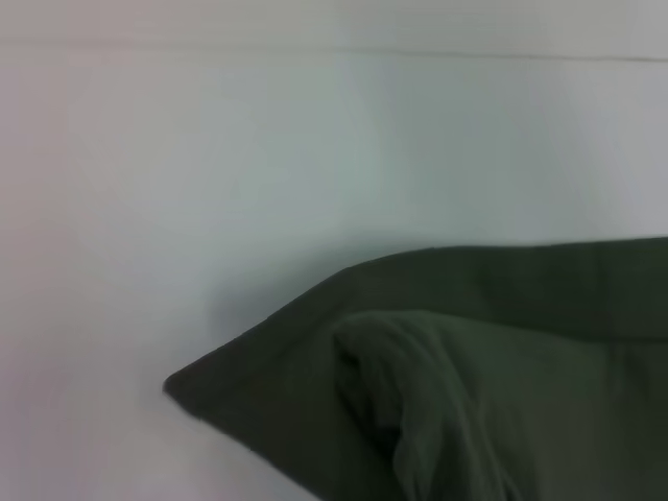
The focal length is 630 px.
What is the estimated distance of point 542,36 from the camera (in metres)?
0.42

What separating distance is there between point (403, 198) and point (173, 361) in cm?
15.1

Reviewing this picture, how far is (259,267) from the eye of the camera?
0.32 m

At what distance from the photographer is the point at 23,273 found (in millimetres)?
288

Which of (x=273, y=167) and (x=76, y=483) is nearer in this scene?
(x=76, y=483)

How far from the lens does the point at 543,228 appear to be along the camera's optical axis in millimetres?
372

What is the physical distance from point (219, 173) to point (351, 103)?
8.9 centimetres

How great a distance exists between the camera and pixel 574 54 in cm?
42.4

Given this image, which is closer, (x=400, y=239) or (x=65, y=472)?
(x=65, y=472)

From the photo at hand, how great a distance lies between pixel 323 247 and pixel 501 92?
16.0 cm

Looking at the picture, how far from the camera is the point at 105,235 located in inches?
11.81

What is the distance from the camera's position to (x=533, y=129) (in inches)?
15.45

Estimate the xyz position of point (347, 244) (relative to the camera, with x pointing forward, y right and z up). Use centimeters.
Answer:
(33.6, 1.1, 0.5)

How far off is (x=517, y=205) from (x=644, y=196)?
0.09m

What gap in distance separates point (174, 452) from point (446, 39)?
0.29m

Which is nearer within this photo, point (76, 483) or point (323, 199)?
point (76, 483)

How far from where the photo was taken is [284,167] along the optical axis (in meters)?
0.34

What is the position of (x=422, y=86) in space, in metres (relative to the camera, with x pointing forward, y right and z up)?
(0.380, 0.057, 0.100)

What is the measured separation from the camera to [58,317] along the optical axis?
0.939 feet

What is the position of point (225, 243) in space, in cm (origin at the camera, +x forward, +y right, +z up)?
(31.8, -5.0, 0.5)

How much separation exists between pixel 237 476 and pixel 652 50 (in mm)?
394
